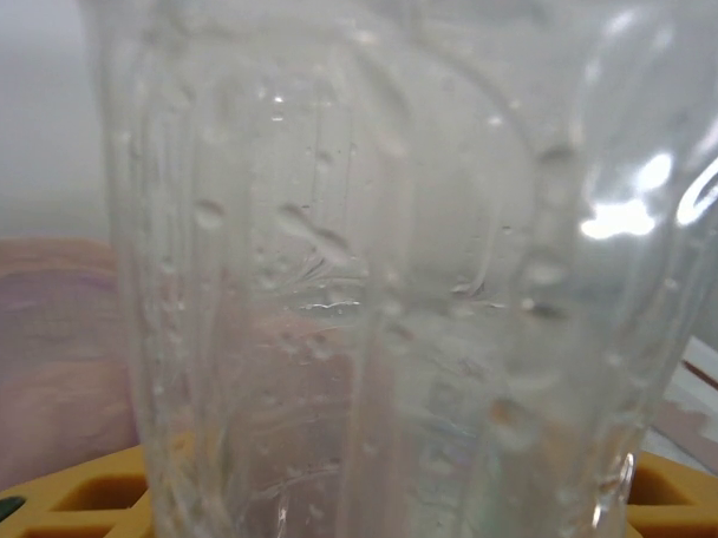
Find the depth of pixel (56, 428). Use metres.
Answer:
0.325 meters
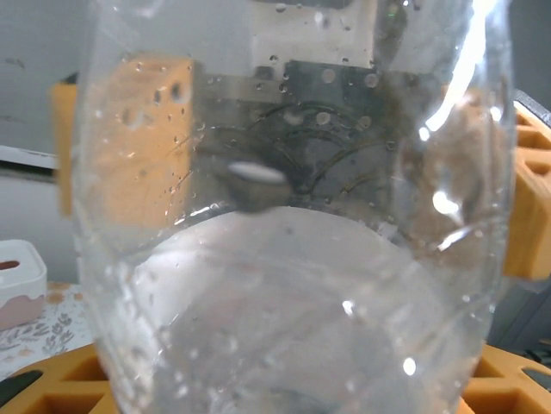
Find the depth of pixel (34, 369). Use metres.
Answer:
0.065 meters
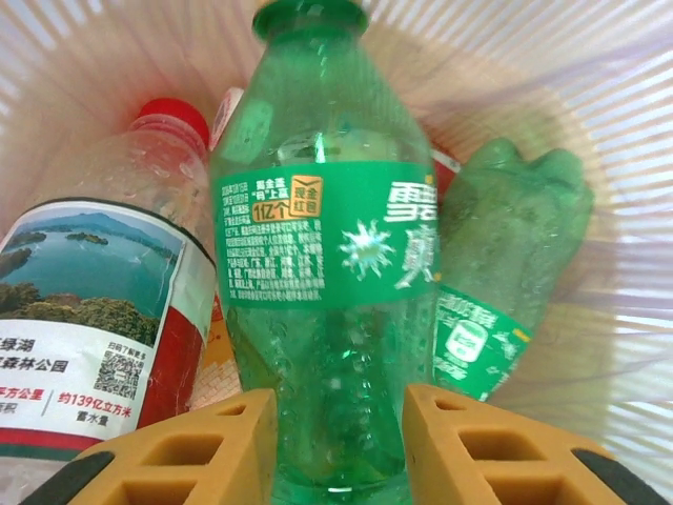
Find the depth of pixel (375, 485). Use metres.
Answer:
0.087 meters
